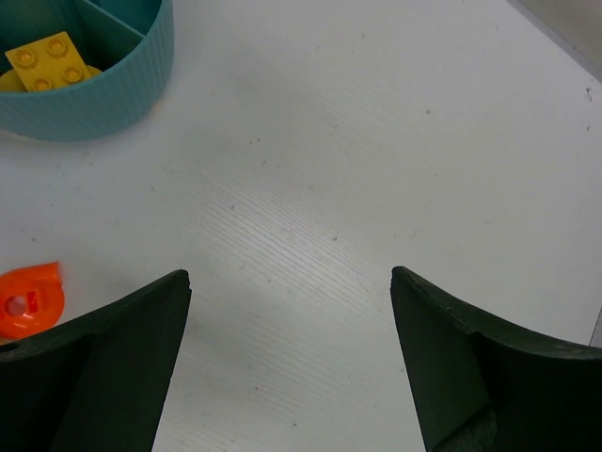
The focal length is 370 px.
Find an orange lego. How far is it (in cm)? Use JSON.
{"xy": [49, 63], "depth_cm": 19.2}
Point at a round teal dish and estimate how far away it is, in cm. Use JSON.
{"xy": [126, 42], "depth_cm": 20.3}
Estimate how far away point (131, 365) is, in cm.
9.8
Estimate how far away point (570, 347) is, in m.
0.07
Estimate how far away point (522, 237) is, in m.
0.36
